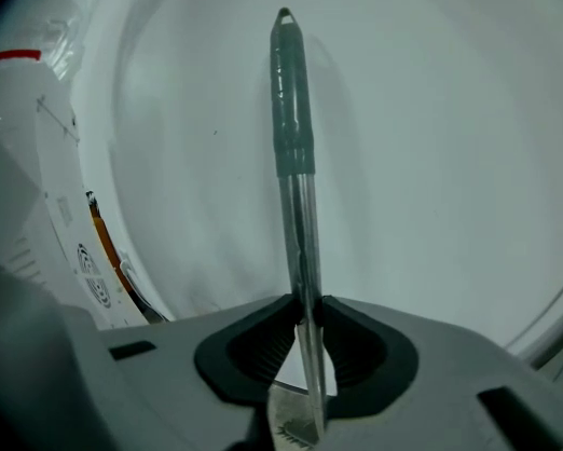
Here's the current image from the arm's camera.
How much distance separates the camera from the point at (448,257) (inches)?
3.8
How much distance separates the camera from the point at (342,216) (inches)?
4.9
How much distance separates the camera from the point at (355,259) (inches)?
5.3
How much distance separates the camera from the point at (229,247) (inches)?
7.7
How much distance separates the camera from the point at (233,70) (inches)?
4.3
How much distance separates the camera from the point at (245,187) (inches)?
6.0
